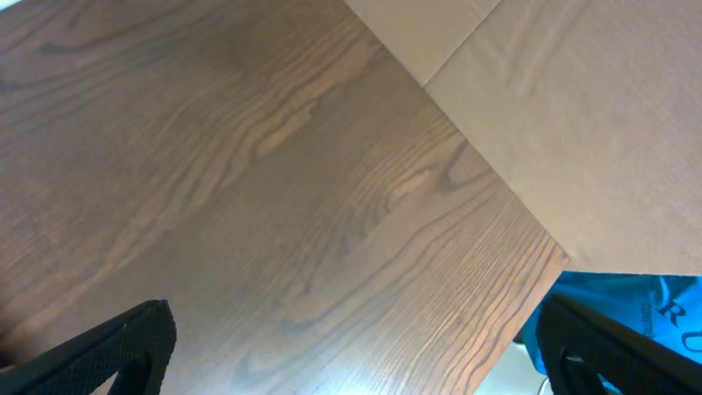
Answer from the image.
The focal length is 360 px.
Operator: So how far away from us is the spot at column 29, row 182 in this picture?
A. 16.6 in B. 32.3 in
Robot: A.
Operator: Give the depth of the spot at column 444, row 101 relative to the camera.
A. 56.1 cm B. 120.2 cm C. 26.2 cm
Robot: A.
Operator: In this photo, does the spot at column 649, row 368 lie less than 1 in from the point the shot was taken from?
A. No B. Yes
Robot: A.
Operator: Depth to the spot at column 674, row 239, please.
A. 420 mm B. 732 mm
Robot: A.
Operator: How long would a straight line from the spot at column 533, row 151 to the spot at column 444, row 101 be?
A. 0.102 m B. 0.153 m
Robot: B.
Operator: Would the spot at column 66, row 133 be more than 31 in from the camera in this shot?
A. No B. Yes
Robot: A.
